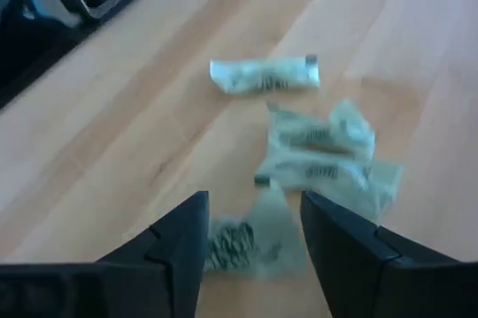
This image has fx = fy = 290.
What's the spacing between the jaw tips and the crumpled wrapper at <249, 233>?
1.1 centimetres
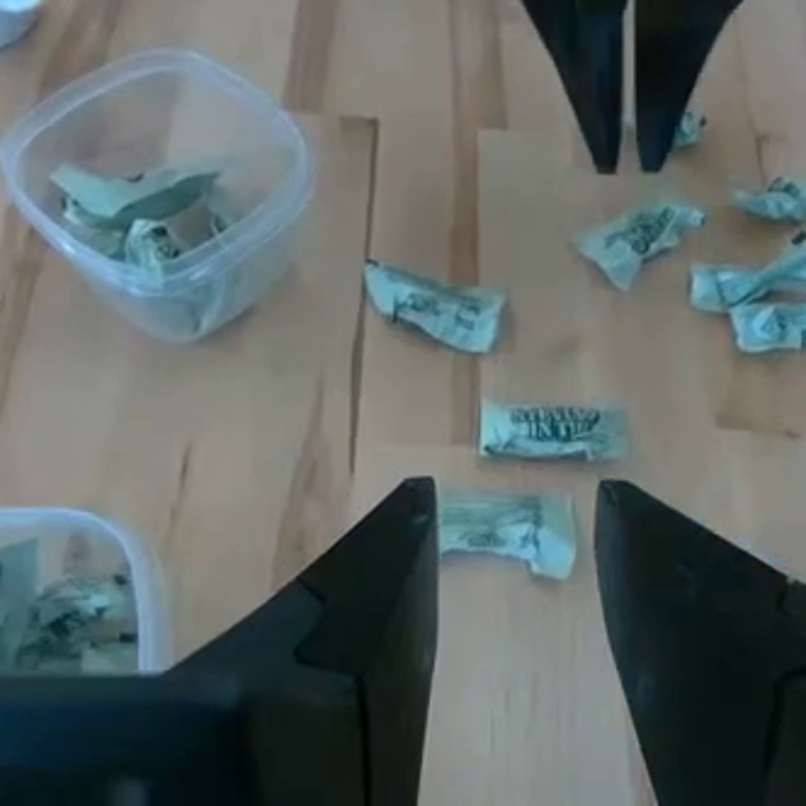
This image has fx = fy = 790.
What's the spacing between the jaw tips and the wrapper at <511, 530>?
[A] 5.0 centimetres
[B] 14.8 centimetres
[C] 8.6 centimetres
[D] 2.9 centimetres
B
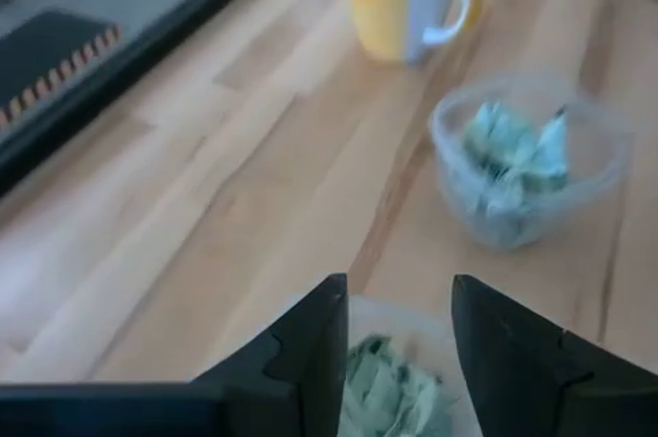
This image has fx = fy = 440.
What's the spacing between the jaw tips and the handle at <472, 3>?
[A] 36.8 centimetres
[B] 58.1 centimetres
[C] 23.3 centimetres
C
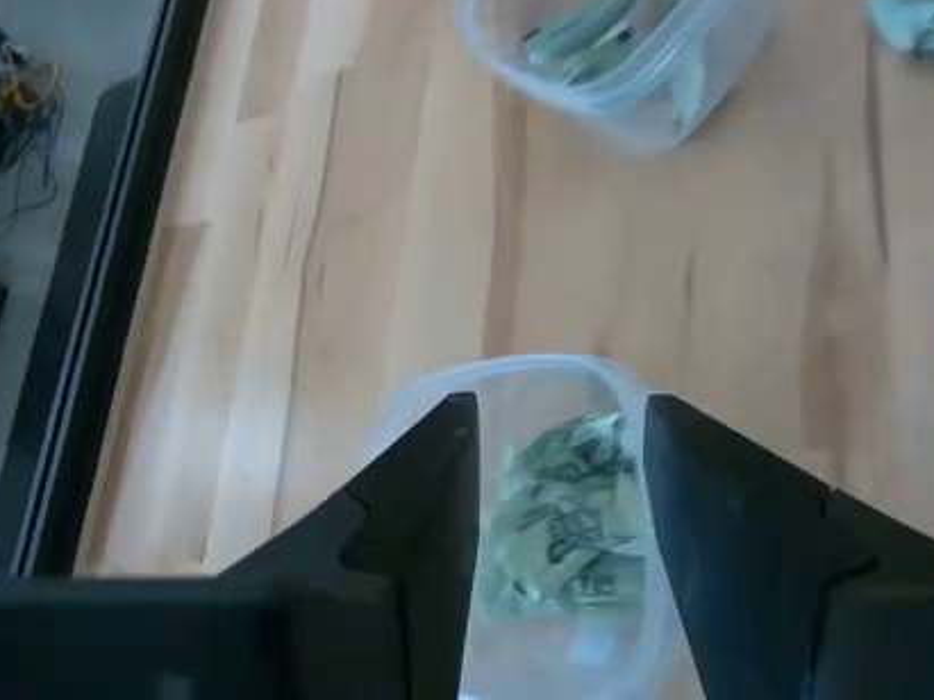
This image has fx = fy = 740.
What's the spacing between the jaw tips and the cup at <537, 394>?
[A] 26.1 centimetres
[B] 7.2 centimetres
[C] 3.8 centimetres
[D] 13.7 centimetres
D
